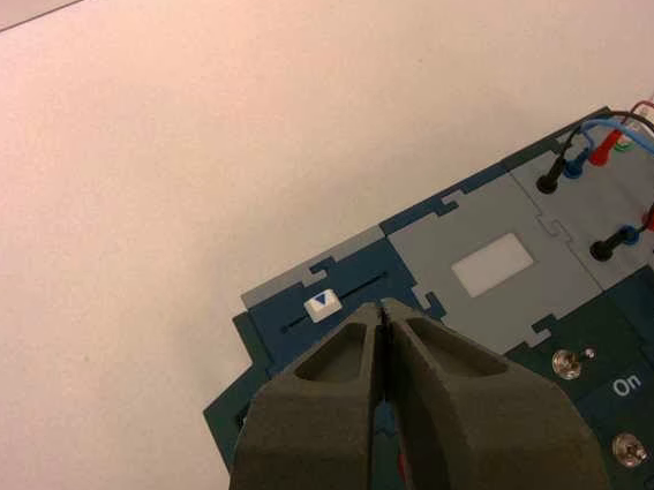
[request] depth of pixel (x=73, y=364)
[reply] about 15.3 in
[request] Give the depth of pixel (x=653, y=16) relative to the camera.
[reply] about 19.9 in
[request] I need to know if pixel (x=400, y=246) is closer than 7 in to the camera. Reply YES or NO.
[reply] NO
